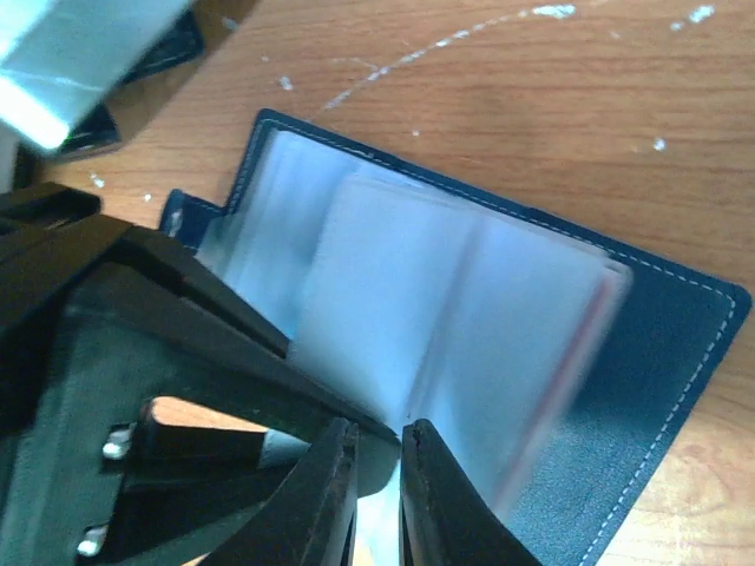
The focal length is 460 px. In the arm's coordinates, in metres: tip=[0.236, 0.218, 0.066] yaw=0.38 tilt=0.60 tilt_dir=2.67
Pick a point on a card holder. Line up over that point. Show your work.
Card holder: at (680, 318)
Spot straight below the gripper: (437, 393)
Gap right in the picture ≈ 0.059 m
Gap up in the picture ≈ 0.021 m
Picture right, in the arm's axes = (cos(yaw), sin(yaw)) = (cos(0.38), sin(0.38)) = (0.929, 0.371)
Picture up, in the arm's axes = (-sin(yaw), cos(yaw)) = (-0.371, 0.929)
Move = gap right · picture right + gap up · picture up = 0.059 · (0.929, 0.371) + 0.021 · (-0.371, 0.929) = (0.047, 0.041) m
Target = tip + move = (0.236, 0.218) + (0.047, 0.041) = (0.283, 0.259) m
Distance to move = √(0.047² + 0.041²) = 0.062 m
Lined up already (within 0.02 m)? 0.062 ≥ 0.02, so no
